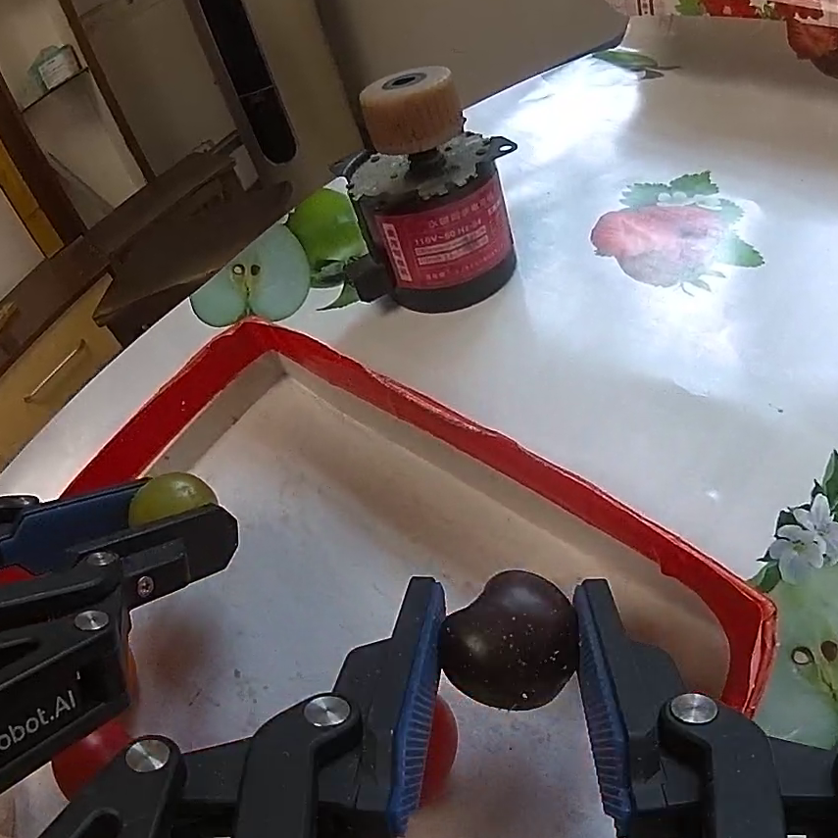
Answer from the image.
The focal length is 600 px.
- Measure the width of the dark round fruit near x=513, y=648 from the image.
- 2.8 centimeters
- I need to know which is nearer the camera, the tray or the smaller tomato near x=76, y=763.
- The smaller tomato
